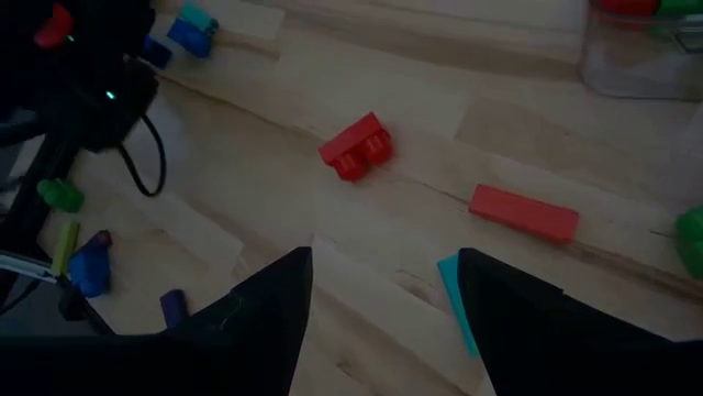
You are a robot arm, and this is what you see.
1. Give the horizontal offset in the image from the fingertips to the red brick at pixel 357,145. I need it in centimetres.
0.8 left
2. Is the red bar at pixel 526,212 further left than the gripper is?
No
3. depth from camera for the red bar at pixel 526,212
I need it in centimetres. Just the number.
27.3
4. How far in front of the tool tip does the red brick at pixel 357,145 sit along the approach axis, ignoring sideways offset in centimetres? Just the number.
23.1
